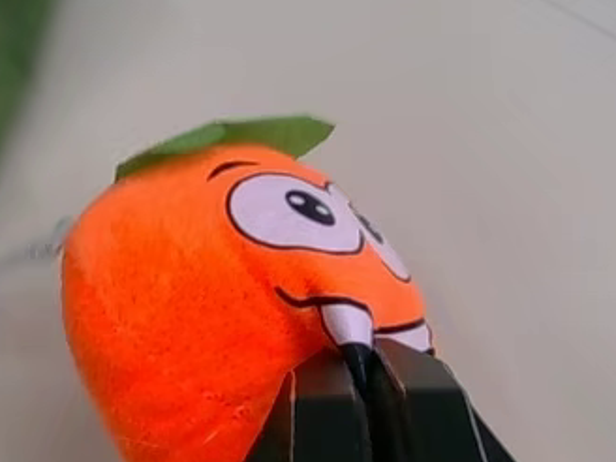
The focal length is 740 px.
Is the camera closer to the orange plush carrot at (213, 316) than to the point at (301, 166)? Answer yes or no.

Yes

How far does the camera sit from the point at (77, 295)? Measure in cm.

Depth: 11.3 cm.

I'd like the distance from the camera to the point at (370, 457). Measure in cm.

Its depth is about 6.9 cm.

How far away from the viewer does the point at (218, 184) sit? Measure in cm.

Roughly 11.6 cm from the viewpoint.

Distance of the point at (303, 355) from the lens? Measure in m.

Somewhere near 0.100 m.

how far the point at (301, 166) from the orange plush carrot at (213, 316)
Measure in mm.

Approximately 35 mm.

